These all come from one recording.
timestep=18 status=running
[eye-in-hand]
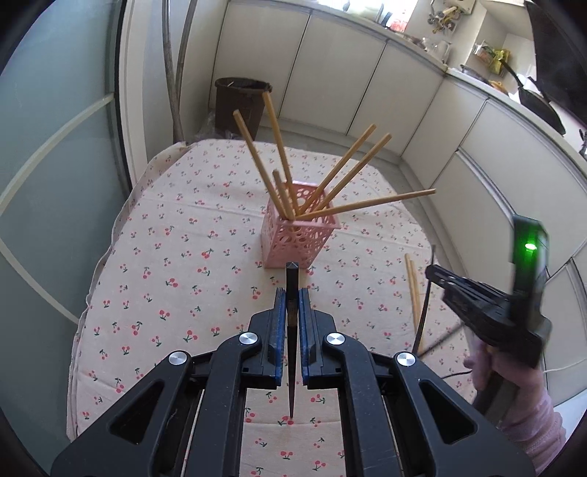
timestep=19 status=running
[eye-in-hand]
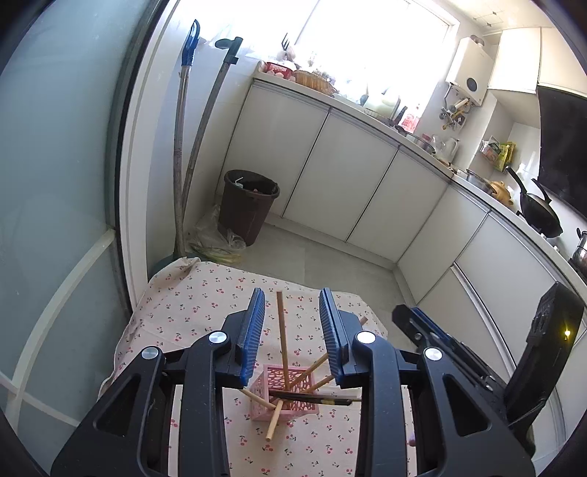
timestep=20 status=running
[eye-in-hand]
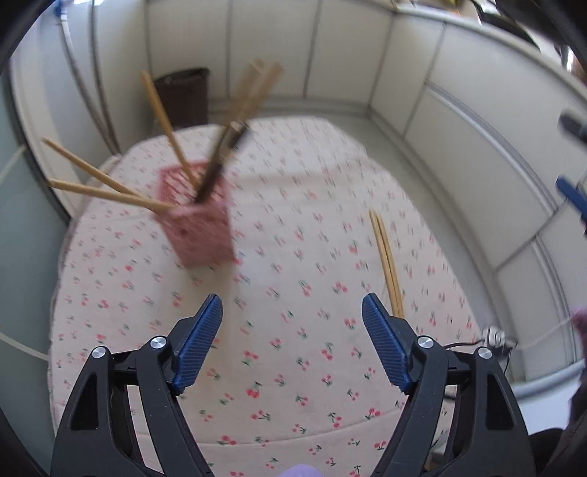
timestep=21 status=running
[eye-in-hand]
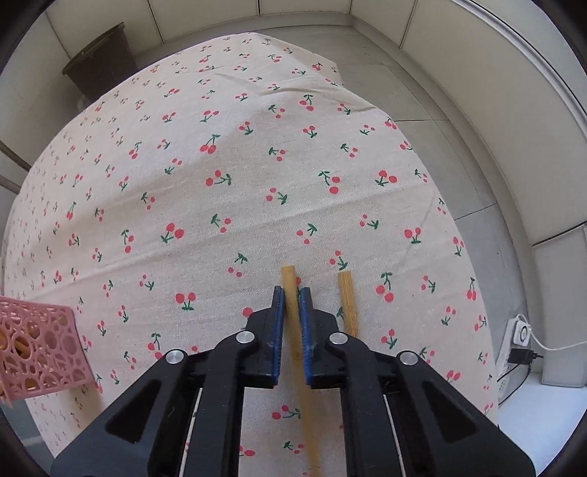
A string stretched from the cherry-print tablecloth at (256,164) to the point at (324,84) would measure 105 millimetres.
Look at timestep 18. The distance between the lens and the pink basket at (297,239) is 267 millimetres.
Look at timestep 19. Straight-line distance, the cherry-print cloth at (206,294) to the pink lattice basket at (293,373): 265 millimetres.
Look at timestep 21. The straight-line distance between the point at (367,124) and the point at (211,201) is 137 millimetres.
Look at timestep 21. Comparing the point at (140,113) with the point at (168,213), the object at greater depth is the point at (140,113).
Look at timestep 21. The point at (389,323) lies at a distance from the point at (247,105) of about 186 millimetres.
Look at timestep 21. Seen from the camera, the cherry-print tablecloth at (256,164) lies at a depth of 146 millimetres.
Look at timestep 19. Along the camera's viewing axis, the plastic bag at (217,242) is 936 millimetres out.
